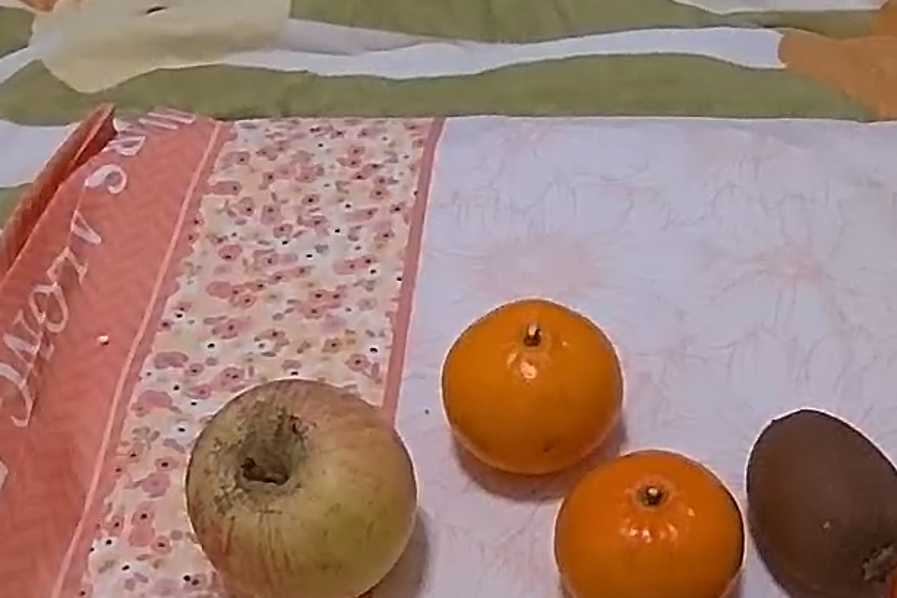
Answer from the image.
Q1. Would the kiwi have to move leftward in the image to sit directly above or below the yellowish apple?
A1. Yes.

Q2. If this photo were rotated 90 degrees clockwise, would the yellowish apple end up nearer the top or bottom?
A2. Top.

Q3. Suppose the kiwi and a cup placed at the exact middle of the image trade positions. Which way does the kiwi travel, left or right?
A3. Left.

